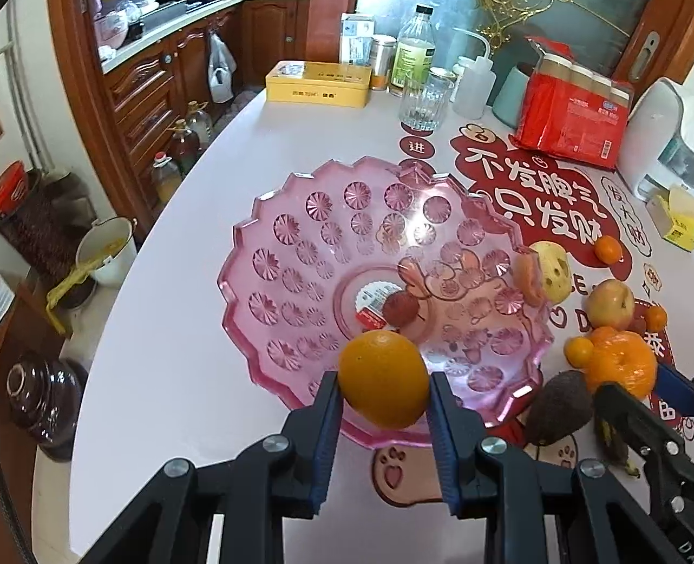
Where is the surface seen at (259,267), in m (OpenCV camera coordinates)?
(-0.073, -0.012, 0.271)

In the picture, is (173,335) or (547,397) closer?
(547,397)

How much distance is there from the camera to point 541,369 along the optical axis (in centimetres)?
28.9

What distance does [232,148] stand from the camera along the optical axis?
44.4 centimetres

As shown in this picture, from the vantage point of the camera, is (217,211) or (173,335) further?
(217,211)

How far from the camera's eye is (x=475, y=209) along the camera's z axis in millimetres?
319

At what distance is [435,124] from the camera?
51.0 cm

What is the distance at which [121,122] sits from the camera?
93.7 cm

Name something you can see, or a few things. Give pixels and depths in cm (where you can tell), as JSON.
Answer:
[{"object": "pink glass bowl", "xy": [295, 234]}, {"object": "smooth orange", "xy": [384, 380], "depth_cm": 10.3}]

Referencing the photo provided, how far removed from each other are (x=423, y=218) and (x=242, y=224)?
184 mm

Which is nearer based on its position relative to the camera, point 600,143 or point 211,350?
point 211,350

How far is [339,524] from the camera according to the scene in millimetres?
206

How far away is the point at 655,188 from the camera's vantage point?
471mm

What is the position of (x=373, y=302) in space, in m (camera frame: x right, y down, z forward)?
(0.025, 0.019, 0.313)

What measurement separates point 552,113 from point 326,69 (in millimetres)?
417

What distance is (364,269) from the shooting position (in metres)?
0.333

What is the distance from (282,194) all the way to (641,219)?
2.254 ft
